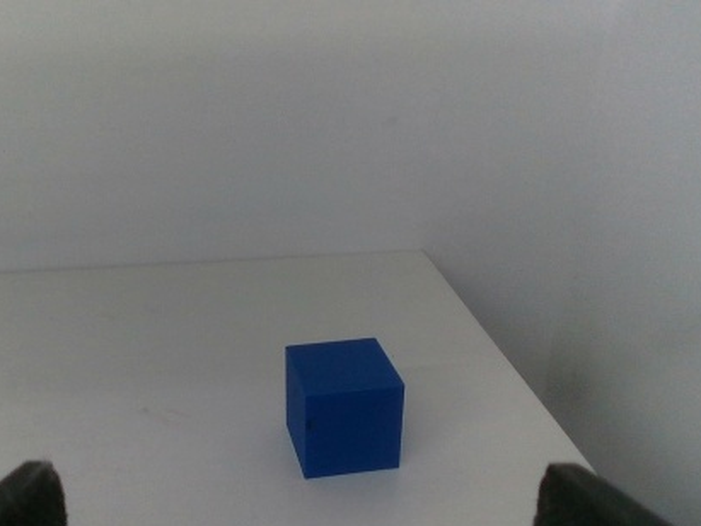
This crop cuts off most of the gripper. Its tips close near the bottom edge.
Input: What's the depth of the blue cube in this frame? No need to be exact.
Output: about 38 centimetres
Input: In which direction and by how much should the end effector translate sideways to align with the blue cube? No need to be exact.
Output: right 3 centimetres
